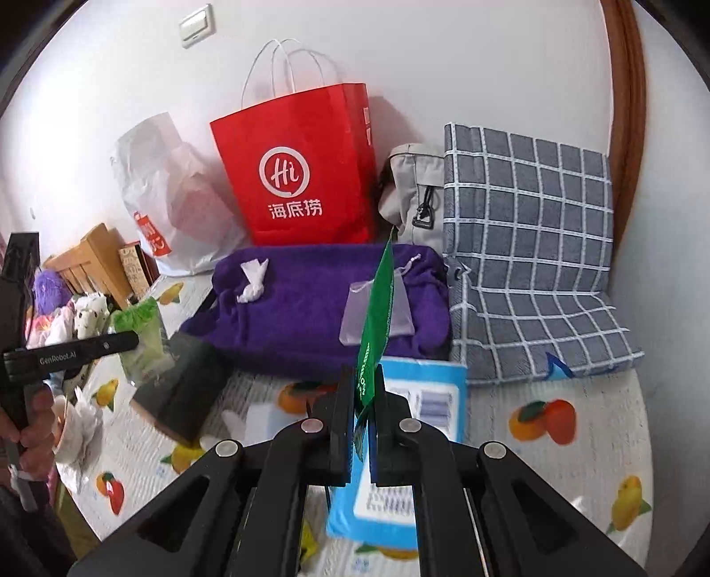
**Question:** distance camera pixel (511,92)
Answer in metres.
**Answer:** 0.307 metres

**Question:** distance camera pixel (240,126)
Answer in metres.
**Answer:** 0.322 metres

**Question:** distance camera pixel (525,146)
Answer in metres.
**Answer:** 0.266 metres

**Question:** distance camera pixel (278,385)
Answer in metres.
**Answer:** 0.296 metres

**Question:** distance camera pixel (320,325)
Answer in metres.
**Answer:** 0.348 metres

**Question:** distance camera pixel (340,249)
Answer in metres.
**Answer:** 0.417 metres

